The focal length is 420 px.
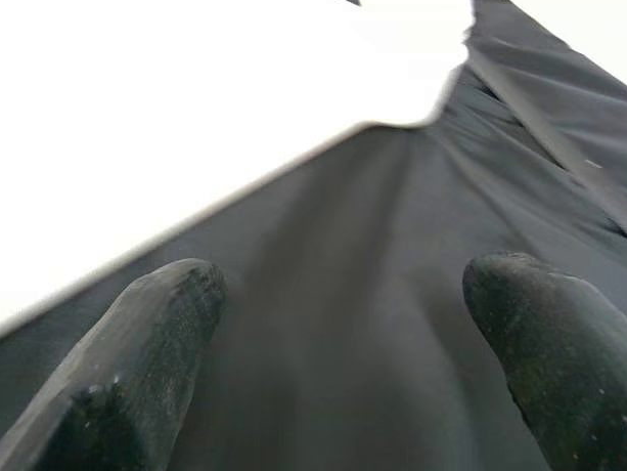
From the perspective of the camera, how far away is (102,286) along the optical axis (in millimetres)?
115

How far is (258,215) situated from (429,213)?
0.220 ft

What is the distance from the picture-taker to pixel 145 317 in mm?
69

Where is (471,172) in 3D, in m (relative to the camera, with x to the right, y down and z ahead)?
(0.070, -0.028, 0.183)

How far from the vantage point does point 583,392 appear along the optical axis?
0.203ft

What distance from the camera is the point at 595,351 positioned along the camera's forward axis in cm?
6.1

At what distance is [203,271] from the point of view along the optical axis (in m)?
0.091

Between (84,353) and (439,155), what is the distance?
0.164 m

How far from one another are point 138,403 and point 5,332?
6.6 centimetres

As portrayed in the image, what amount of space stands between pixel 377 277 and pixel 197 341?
0.226ft

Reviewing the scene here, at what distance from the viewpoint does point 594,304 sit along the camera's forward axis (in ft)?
0.224

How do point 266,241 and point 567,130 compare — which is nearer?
point 266,241

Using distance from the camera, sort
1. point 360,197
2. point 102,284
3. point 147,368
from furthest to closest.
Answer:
point 360,197, point 102,284, point 147,368

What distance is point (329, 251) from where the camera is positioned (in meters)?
0.143

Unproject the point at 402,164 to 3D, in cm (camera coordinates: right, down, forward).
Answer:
(3.8, -3.1, 17.8)

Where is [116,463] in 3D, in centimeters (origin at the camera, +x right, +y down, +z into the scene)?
(-2.9, 3.3, 6.1)

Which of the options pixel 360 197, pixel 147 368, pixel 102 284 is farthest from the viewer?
pixel 360 197

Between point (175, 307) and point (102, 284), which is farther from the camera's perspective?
point (102, 284)

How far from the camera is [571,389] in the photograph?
0.064 m

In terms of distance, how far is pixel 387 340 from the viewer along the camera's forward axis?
12.0 cm

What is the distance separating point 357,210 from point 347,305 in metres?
0.043

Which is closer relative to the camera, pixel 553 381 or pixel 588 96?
pixel 553 381
